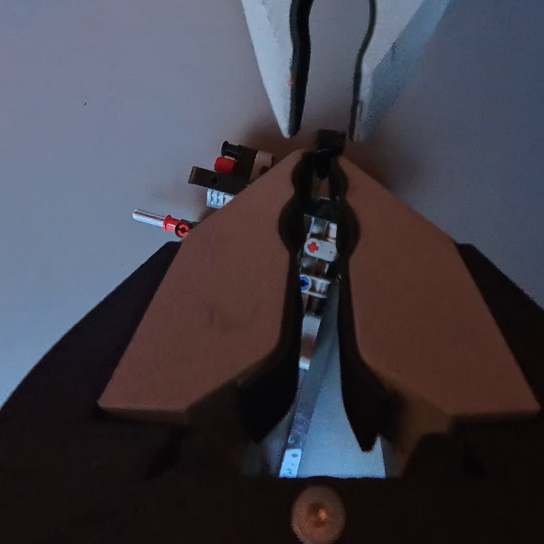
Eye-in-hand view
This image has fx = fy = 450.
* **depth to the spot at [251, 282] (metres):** 0.09
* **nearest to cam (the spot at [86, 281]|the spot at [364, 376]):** spot at [364, 376]
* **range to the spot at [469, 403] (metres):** 0.07
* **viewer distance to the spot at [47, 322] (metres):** 0.25
